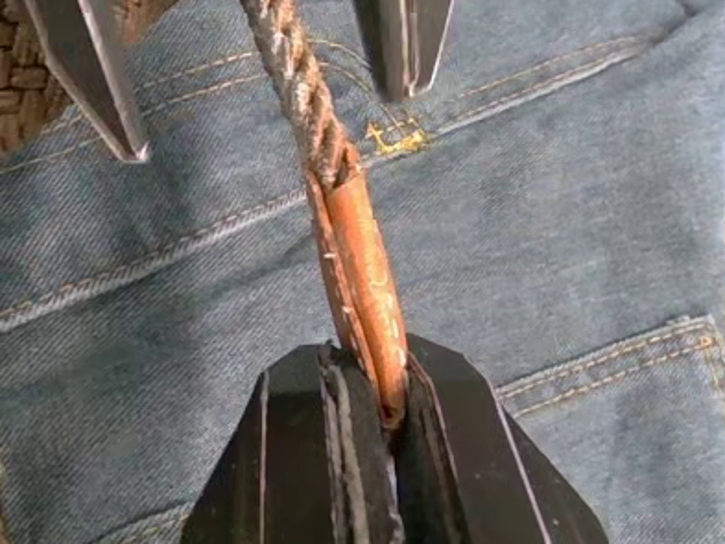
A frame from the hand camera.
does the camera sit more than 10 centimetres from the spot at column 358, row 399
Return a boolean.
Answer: false
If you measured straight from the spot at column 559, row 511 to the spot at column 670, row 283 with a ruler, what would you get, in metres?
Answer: Around 0.180 metres.
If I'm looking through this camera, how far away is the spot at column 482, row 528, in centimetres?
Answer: It's about 6.3 centimetres away.
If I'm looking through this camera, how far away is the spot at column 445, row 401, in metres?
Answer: 0.076 metres, roughly.
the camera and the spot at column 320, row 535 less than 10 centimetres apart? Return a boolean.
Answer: true
